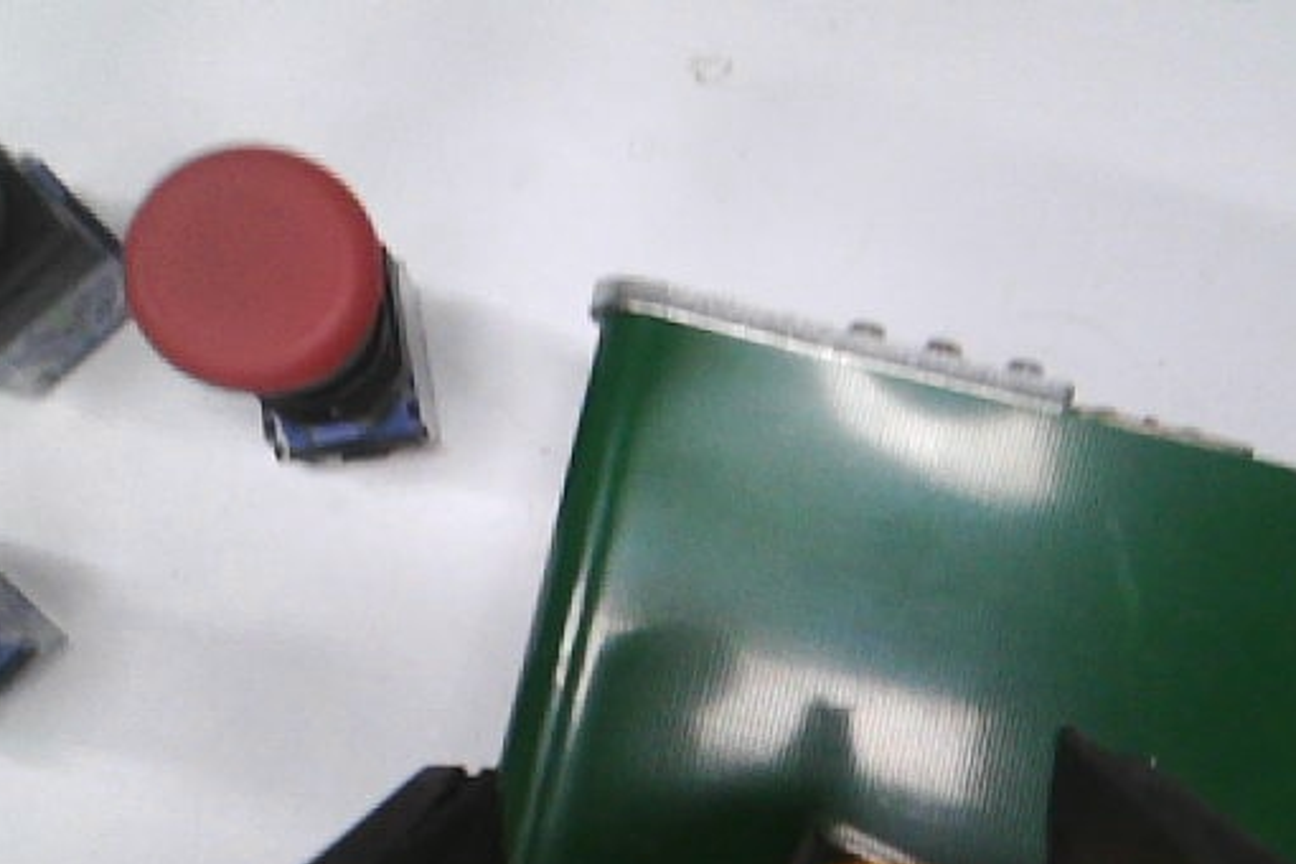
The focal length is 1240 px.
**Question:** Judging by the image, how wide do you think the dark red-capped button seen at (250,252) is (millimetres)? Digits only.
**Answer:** 38

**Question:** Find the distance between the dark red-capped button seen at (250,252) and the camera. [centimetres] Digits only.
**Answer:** 19.8

